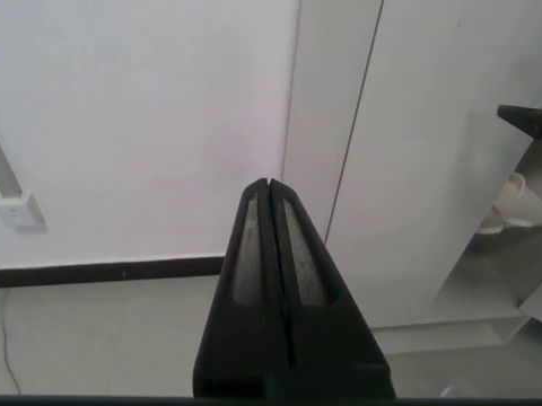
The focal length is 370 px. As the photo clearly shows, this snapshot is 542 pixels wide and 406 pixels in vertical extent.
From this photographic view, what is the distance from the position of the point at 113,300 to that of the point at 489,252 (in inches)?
29.13

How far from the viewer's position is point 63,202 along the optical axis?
59.9cm

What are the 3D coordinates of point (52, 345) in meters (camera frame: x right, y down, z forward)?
(-0.409, 0.268, 0.640)

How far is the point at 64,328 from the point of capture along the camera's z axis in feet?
2.171

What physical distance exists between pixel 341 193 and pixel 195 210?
340 millimetres

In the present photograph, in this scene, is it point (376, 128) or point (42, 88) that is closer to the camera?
point (376, 128)

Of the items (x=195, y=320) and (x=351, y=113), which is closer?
(x=351, y=113)

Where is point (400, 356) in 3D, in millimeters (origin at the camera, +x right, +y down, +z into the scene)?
(250, 301, 731)

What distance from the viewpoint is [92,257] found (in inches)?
27.16

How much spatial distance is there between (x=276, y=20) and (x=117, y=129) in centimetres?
27.6

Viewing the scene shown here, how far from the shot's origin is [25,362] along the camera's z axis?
61.5 cm

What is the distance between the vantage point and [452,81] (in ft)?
1.111

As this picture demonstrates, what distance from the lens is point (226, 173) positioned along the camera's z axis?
62.3cm

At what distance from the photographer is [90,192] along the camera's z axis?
0.597 metres

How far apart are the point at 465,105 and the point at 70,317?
72.8 cm

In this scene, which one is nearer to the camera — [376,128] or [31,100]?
[376,128]

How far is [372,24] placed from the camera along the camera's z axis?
29.0 cm

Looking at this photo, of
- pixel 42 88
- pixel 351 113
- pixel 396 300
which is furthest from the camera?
pixel 396 300

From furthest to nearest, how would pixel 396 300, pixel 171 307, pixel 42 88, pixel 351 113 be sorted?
pixel 171 307, pixel 396 300, pixel 42 88, pixel 351 113

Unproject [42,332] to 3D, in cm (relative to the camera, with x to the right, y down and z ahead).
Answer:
(-43.7, 24.7, 65.2)

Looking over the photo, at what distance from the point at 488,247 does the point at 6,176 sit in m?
0.863

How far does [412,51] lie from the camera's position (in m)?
0.311

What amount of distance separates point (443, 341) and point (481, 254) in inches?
7.51
